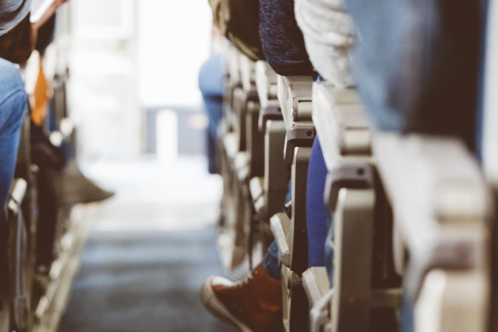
Relative to the camera, the aisle seat armrest @ <434, 203> sits at a depth of 1.46 meters.
The depth at the black shoe is 3.53 meters.
The camera's distance to the spot at pixel <126, 284> comes out to 3.51 meters.
Of the spot at pixel <345, 246> and the spot at pixel <484, 37>, the camera is farther from the spot at pixel <345, 246>.
The z-distance from the camera to the spot at pixel <424, 174> is 1.48 meters.
